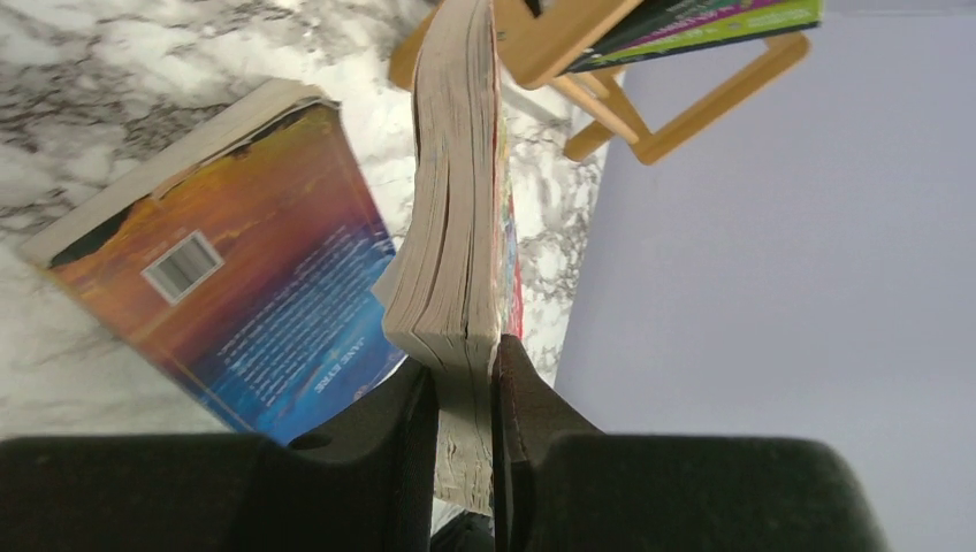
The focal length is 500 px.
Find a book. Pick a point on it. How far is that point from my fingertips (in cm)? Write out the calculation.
Where the fingertips would meet: pixel (468, 344), depth ≈ 14.9 cm
Book: pixel (221, 258), depth ≈ 24.4 cm
Ahead = object depth − fingertip depth = 24.4 − 14.9 = 9.5 cm
Right of the fingertips ≈ -12.6 cm
Down from the fingertips ≈ -3.0 cm
Straight-line distance = √(ahead² + right² + down²) = √(9.5² + (-12.6)² + (-3.0)²) = 16.1 cm
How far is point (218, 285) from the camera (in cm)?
24.7
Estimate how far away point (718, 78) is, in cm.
74.8
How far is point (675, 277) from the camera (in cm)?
79.0
